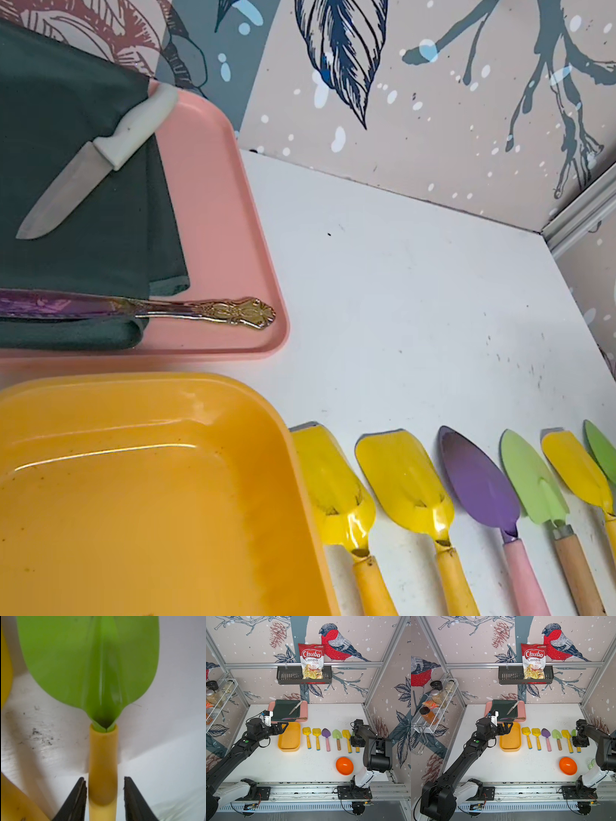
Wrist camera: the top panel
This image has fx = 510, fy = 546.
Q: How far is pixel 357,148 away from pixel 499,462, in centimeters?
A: approx. 37.8 cm
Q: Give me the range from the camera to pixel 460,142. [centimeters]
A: approx. 66.3 cm
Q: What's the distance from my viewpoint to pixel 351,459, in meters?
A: approx. 0.393 m
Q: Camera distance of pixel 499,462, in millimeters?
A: approx. 464 mm
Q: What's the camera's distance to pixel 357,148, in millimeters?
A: approx. 624 mm
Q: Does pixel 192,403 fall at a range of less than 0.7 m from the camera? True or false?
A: true
